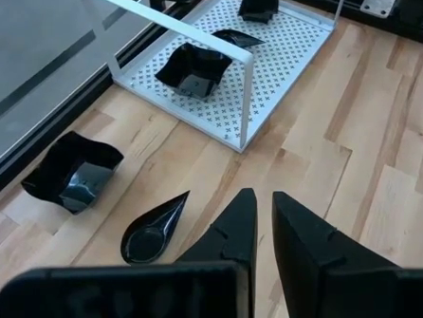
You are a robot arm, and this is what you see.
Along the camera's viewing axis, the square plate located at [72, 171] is 37.7 cm out.
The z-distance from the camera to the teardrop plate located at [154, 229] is 33.9 cm.
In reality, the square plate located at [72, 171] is 7.7 cm wide.
